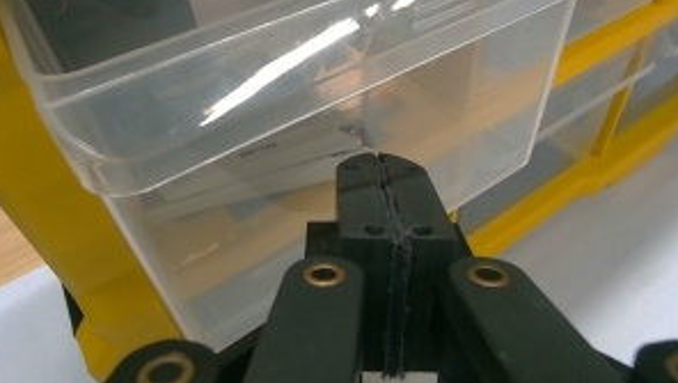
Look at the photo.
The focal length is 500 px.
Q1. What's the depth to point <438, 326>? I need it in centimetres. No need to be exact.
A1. 8 centimetres

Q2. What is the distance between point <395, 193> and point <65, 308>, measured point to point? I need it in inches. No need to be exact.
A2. 10 inches

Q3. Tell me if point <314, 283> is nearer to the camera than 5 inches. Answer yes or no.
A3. Yes

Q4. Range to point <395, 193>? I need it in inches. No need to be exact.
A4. 4 inches

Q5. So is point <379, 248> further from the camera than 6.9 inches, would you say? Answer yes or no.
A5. No

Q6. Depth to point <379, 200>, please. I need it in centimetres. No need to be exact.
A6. 10 centimetres

